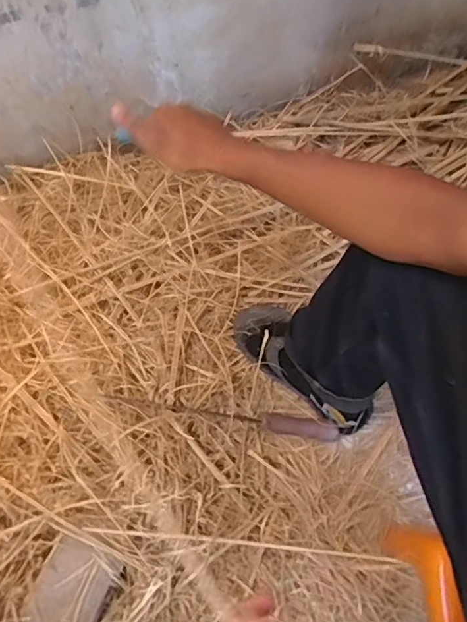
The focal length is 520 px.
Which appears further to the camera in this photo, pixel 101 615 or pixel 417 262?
pixel 101 615

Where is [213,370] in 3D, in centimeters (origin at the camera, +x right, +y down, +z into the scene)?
(-3.6, 10.3, 91.6)

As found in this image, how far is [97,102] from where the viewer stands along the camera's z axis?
1019 mm

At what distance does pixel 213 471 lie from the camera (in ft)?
2.69

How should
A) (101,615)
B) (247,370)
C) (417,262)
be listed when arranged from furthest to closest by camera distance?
1. (247,370)
2. (101,615)
3. (417,262)

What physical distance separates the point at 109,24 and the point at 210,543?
2.898ft

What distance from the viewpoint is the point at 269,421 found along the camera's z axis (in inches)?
34.39

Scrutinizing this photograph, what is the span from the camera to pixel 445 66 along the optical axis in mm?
1168

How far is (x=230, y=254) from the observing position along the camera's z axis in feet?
3.26

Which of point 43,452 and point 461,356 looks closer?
point 461,356

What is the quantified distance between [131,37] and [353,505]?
902 mm

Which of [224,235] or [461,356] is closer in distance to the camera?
[461,356]

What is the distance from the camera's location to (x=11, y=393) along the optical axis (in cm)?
81.4

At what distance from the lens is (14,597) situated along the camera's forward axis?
0.77 m

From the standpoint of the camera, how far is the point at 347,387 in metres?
0.77

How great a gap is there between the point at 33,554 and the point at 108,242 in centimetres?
52.2

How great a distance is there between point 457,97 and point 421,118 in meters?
0.12

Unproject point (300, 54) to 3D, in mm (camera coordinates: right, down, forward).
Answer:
(144, -556, 1098)

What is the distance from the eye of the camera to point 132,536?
771 millimetres

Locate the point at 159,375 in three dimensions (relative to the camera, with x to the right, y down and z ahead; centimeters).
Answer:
(-12.4, 10.7, 87.2)

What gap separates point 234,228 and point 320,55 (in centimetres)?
45.5

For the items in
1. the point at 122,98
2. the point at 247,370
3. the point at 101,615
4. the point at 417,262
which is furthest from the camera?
the point at 122,98

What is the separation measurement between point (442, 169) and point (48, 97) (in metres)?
0.80
